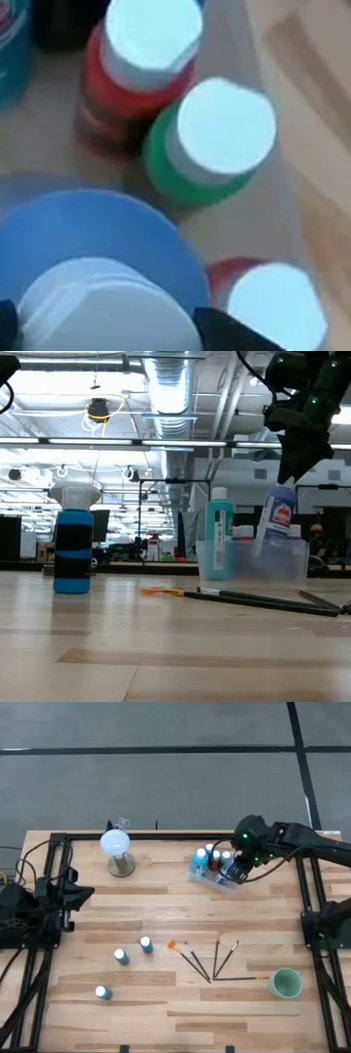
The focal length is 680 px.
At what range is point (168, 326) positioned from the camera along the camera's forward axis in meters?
0.09

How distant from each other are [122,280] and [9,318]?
18mm

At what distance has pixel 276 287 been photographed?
18.6 centimetres

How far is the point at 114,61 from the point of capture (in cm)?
19.6

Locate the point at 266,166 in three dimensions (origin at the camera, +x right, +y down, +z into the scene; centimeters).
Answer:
(3.6, -0.3, 29.9)

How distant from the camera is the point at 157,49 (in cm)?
19.2

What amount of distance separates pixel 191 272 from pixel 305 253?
0.17 metres

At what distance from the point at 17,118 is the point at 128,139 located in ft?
0.19

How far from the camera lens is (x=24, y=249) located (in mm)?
123

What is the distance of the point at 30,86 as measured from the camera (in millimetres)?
285

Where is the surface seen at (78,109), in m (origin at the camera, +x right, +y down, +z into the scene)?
(-0.038, -0.025, 0.262)

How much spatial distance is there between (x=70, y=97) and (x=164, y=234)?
0.17 m

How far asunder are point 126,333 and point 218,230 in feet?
0.65

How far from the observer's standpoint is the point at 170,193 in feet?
0.71

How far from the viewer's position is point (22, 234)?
0.12 metres

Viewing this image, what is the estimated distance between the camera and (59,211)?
12.5 centimetres

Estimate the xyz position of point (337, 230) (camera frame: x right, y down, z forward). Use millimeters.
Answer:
(66, 24, 300)

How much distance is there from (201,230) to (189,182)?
0.09m
